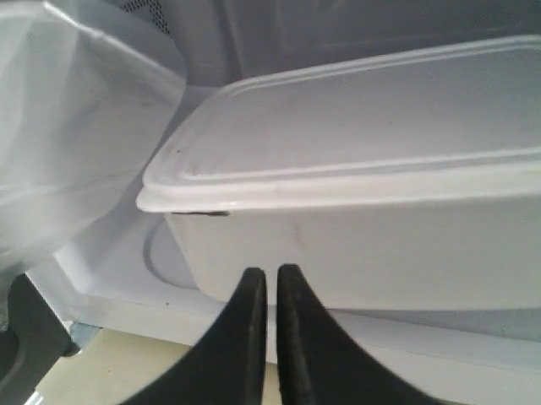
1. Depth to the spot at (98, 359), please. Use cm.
about 24.3 cm
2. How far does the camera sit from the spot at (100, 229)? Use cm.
about 24.5 cm
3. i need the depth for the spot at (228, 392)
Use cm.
about 6.2 cm
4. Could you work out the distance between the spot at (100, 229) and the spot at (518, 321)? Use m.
about 0.214 m
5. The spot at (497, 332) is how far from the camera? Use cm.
about 16.4 cm
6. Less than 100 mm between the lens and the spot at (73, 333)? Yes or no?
no
